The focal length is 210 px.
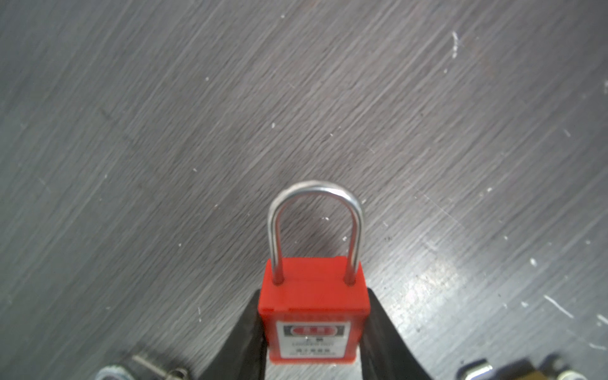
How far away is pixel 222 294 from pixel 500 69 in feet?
0.629

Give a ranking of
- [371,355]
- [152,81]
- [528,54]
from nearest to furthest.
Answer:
[371,355] → [528,54] → [152,81]

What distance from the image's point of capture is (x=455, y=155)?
11.1cm

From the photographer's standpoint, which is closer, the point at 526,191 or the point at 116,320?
the point at 526,191

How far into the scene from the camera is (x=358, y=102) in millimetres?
115

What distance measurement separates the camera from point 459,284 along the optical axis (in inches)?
4.50

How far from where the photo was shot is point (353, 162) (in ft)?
0.384

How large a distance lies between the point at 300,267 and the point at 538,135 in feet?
0.433

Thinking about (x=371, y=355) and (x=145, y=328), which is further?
(x=145, y=328)

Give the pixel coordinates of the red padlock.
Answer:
[312,289]

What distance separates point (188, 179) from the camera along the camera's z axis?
12.8 centimetres

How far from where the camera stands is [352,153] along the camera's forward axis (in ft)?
0.384

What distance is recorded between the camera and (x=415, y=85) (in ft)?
0.367

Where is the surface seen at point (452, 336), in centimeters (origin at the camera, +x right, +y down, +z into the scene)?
(7.6, 7.9, 11.6)

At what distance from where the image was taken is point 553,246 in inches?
4.27

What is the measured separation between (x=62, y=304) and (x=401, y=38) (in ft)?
0.856

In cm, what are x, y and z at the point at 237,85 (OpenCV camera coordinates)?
(-4.3, -5.2, 12.2)

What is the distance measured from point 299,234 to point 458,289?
0.296 feet
